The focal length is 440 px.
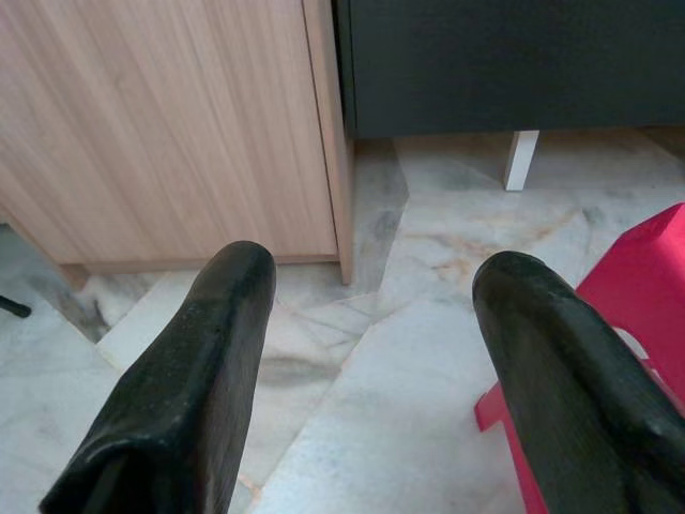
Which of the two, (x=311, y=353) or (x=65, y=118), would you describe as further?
(x=311, y=353)

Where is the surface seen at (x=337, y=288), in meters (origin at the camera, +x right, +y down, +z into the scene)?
(-0.011, 0.065, 0.835)

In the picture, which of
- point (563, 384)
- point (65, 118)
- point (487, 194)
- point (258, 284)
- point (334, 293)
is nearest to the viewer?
point (563, 384)

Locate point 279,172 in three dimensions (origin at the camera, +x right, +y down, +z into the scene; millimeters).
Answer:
(-94, -121, 638)

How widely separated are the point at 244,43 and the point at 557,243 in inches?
27.54

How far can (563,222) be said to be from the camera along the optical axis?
90.6 centimetres

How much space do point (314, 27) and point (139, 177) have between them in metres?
0.352

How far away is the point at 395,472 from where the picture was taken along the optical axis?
614mm

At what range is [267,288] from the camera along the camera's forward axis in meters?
0.101

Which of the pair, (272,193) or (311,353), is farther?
(311,353)

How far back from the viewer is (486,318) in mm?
100

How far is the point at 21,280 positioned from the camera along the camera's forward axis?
0.918 m

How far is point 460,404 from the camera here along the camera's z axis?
67.1 cm

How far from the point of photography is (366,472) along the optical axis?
2.025 feet

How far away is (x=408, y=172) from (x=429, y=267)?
0.965 ft

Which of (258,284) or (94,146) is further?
(94,146)

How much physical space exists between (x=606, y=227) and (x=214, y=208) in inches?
30.59

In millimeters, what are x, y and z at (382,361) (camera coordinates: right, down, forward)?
(66, 180, 730)

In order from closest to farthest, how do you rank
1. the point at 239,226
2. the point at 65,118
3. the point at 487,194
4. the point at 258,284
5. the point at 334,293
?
the point at 258,284
the point at 65,118
the point at 239,226
the point at 334,293
the point at 487,194

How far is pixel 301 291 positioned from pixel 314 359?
0.147m

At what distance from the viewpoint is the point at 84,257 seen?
0.803 m

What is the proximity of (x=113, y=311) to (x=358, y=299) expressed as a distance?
0.477 m

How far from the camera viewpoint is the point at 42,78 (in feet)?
1.764
